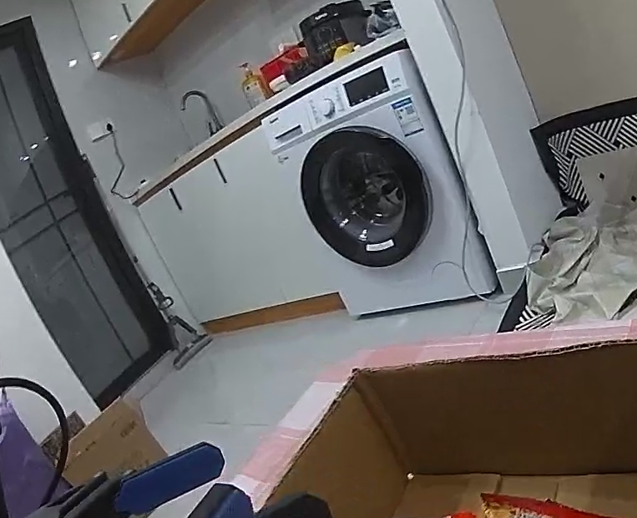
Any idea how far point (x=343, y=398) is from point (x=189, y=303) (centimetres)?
281.5cm
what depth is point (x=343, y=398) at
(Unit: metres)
0.337m
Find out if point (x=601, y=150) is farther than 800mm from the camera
yes
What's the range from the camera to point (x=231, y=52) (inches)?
106.2in
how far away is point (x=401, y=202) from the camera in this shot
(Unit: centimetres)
187.3cm
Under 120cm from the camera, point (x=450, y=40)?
no
